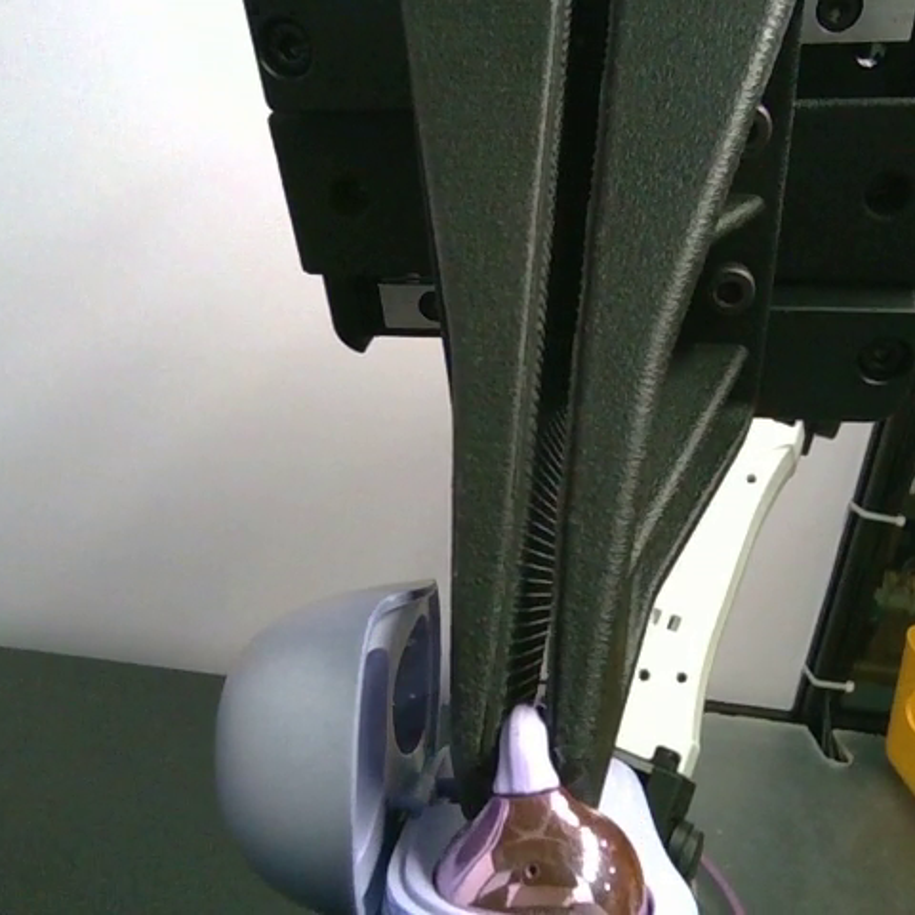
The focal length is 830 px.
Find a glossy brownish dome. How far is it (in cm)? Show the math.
Location: (544, 862)
Edges: (489, 803), (642, 877)
Apparent size = sqrt((642 - 489)^2 + (877 - 803)^2) = 170 px
Actual size ≈ 1.5 cm
Distance = focal length * actual size / apparent size = 830 * 1.5 / 170 = 7.3 cm
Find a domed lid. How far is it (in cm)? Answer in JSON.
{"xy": [292, 763], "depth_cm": 7.0}
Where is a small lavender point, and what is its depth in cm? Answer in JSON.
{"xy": [527, 746], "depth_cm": 7.5}
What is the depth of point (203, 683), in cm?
66.3
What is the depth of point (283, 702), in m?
0.07
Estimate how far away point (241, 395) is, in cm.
64.1
